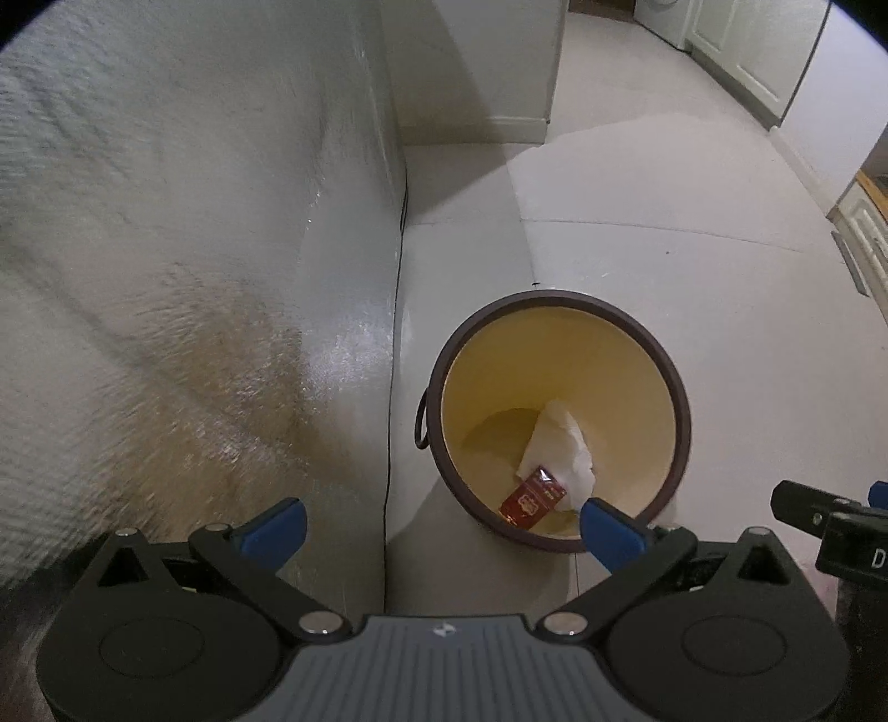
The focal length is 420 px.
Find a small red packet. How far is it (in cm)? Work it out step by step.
Pixel: (533, 500)
Edge pixels: (517, 486), (546, 515)
Apparent span = sqrt((546 - 517)**2 + (515 - 486)**2) = 41 px
Real span ~ 5.6 cm
Distance = focal length * real span / apparent span = 420 * 5.6 / 41 = 57.4 cm
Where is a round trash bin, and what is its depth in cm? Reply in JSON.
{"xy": [681, 411], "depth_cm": 34.3}
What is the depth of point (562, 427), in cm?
56.4
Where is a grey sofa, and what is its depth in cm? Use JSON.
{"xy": [167, 278], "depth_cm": 12.1}
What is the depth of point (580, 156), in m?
0.854
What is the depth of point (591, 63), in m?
1.116
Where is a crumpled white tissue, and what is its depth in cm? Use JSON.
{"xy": [561, 445], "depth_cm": 56.2}
